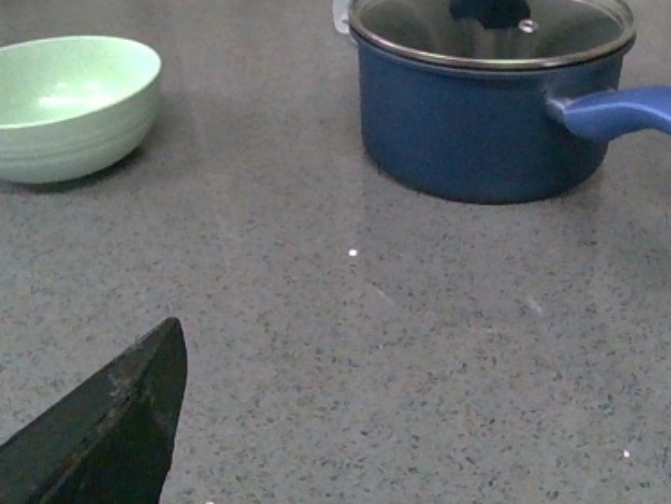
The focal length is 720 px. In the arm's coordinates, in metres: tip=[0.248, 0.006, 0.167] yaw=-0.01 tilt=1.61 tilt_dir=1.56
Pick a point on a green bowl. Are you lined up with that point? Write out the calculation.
Green bowl: at (13, 128)
Spot straight below the gripper: below the picture
Error right in the picture ≈ -0.220 m
Error up in the picture ≈ 0.269 m
Picture right, in the arm's axes = (cos(yaw), sin(yaw)) = (cos(-0.01), sin(-0.01)) = (1.000, -0.010)
Picture up, in the arm's axes = (-sin(yaw), cos(yaw)) = (0.010, 1.000)
Move = error right × picture right + error up × picture up = -0.220 × (1.000, -0.010) + 0.269 × (0.010, 1.000) = (-0.217, 0.271) m
Target = tip + move = (0.248, 0.006) + (-0.217, 0.271) = (0.031, 0.277) m
Distance to move = √((-0.217)² + 0.271²) = 0.347 m
Lined up (within 0.02 m)? 0.347 ≥ 0.02, so no
